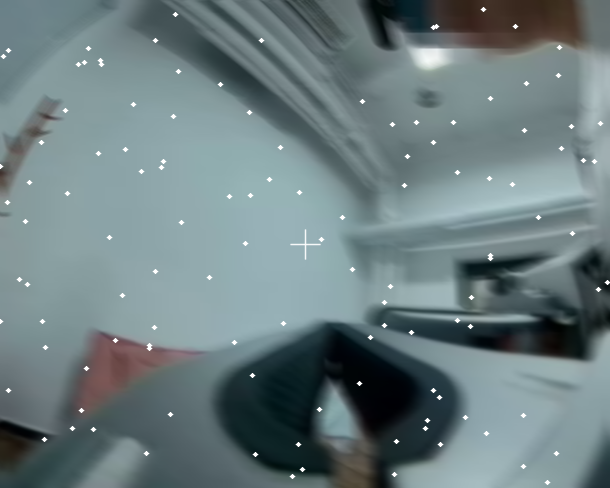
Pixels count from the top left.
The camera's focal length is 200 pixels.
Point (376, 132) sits 1.96 m from the camera.
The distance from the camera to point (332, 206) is 2.14 m.
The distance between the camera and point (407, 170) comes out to 2.25 m.
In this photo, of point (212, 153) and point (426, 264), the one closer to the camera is point (212, 153).
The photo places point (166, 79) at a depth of 0.99 m.
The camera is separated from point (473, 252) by 1.66 m.
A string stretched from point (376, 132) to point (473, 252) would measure 1.70 m.
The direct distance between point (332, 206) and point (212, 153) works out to 1.32 m.
